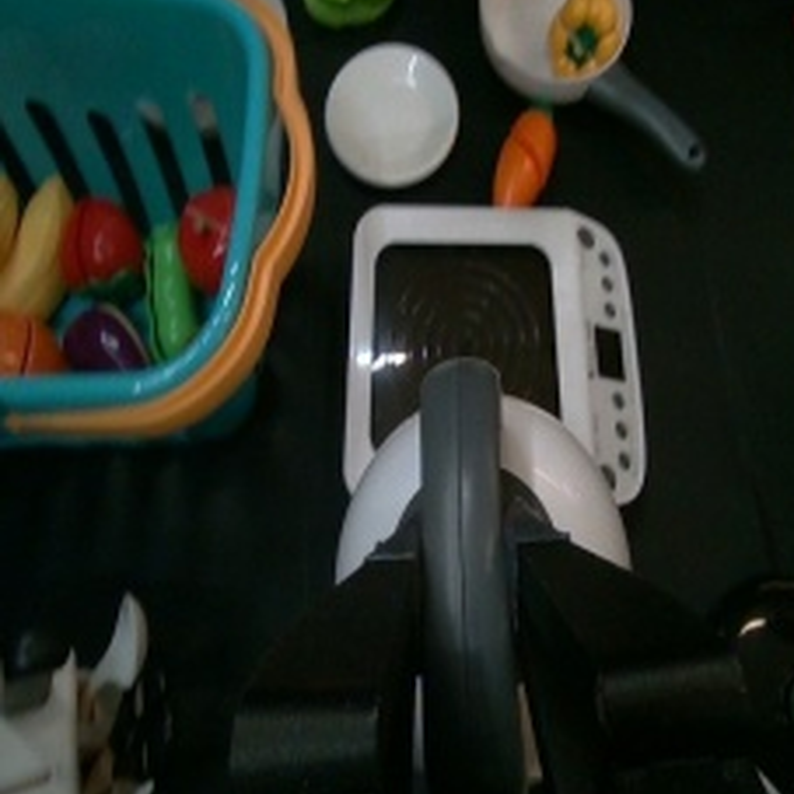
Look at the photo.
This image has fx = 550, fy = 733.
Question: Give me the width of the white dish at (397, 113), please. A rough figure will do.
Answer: 0.10 meters

